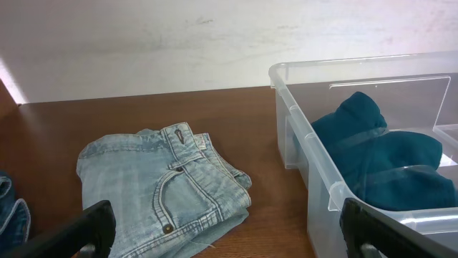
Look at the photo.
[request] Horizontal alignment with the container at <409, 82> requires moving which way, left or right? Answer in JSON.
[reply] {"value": "right"}
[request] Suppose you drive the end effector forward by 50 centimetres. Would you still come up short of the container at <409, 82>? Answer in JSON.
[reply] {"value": false}
